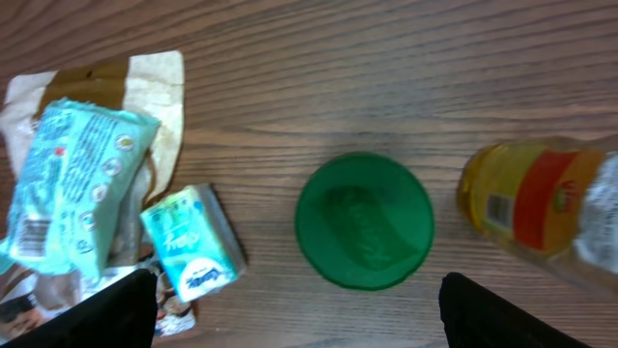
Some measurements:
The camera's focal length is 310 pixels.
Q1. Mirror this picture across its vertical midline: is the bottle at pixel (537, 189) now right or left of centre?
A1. Left

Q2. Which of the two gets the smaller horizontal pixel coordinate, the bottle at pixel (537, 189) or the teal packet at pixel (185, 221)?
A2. The teal packet

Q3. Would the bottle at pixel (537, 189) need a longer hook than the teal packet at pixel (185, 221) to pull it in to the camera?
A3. No

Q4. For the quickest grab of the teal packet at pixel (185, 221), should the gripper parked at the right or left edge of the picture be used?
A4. Left

